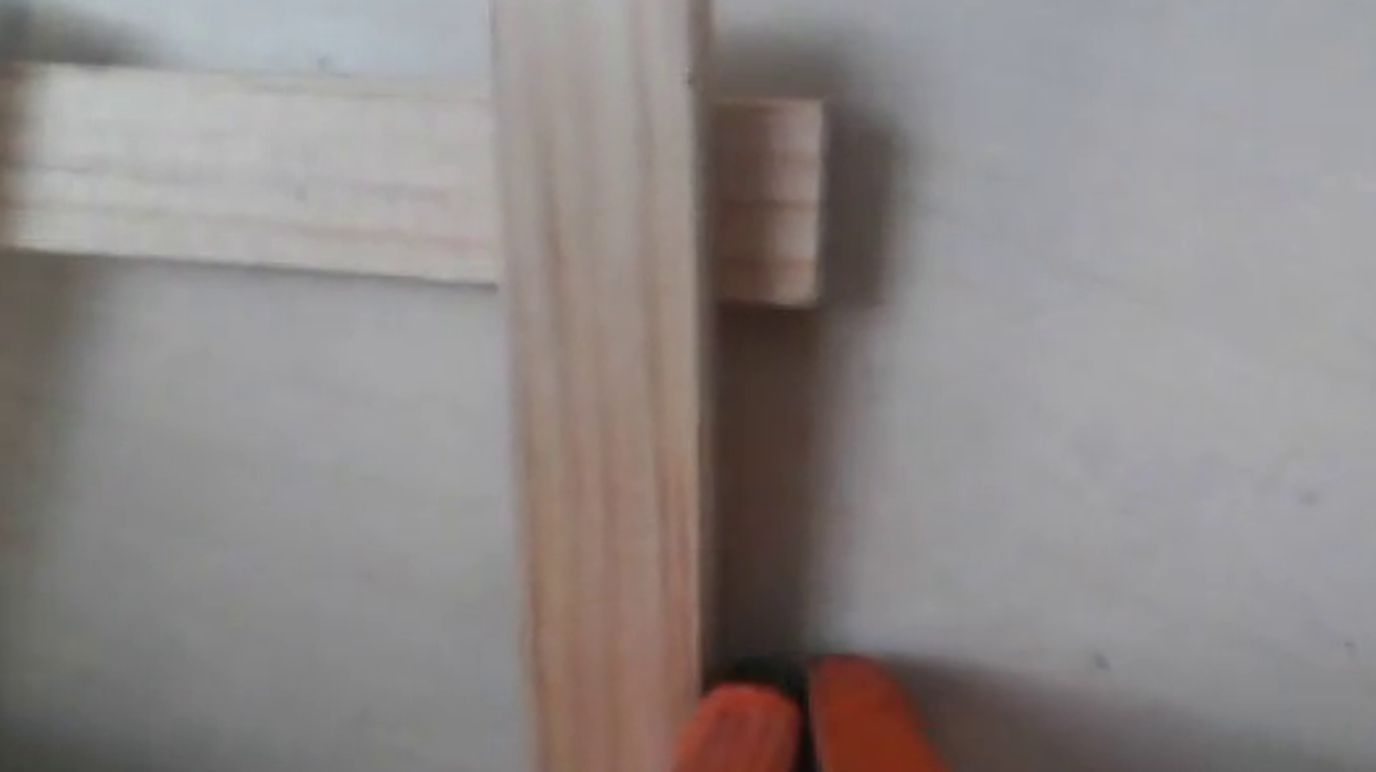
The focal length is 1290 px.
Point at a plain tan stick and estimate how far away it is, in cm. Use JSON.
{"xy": [597, 64], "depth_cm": 9.9}
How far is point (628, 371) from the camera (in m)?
0.104
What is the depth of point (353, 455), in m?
0.129
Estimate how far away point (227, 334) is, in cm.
13.0
